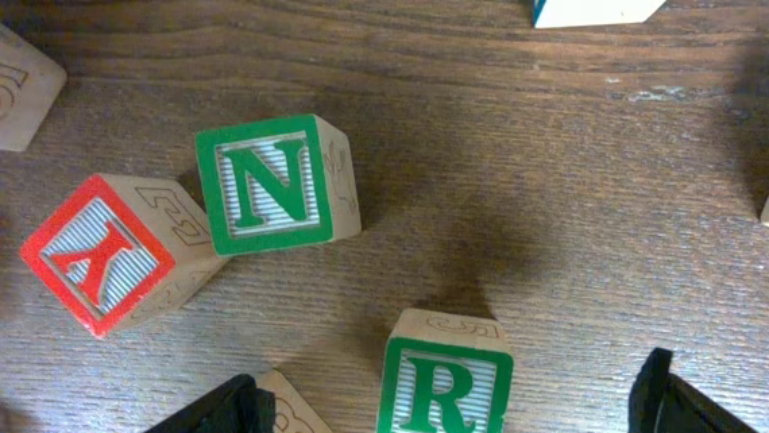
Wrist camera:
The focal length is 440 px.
Q: To grasp the green-faced cube at column 274, row 162, what opening width is needed?
A: That'd be about 0.04m.
Q: Tell me the distance from the viewpoint to the green-faced cube at column 274, row 162.
A: The depth is 0.10m.
Q: Where along the depth axis is the red-faced cube at column 118, row 251, counting from the camera?
A: It's roughly 0.11m from the lens.
